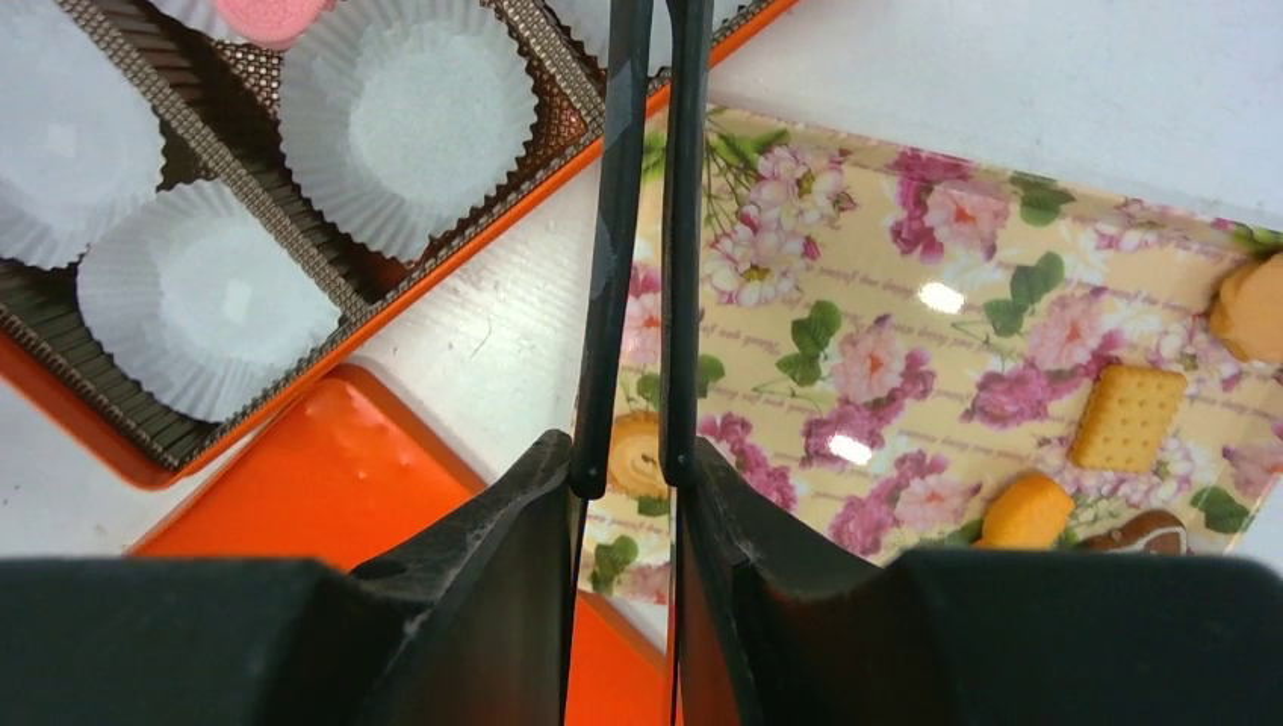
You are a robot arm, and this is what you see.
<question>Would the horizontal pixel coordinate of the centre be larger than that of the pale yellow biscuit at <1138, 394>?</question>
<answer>no</answer>
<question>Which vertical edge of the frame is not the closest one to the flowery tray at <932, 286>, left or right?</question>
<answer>left</answer>
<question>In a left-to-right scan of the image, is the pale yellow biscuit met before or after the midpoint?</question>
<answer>after</answer>
